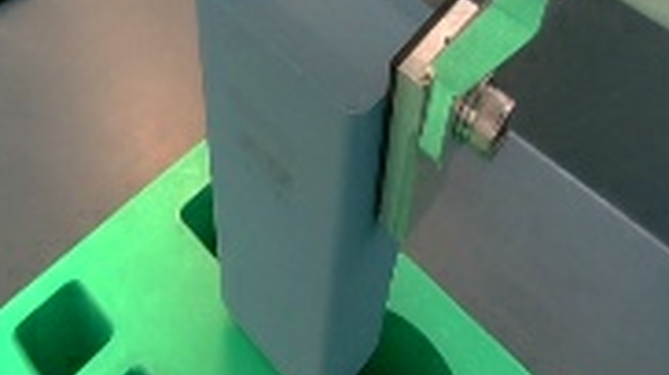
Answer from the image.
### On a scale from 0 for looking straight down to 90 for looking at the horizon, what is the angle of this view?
46 deg

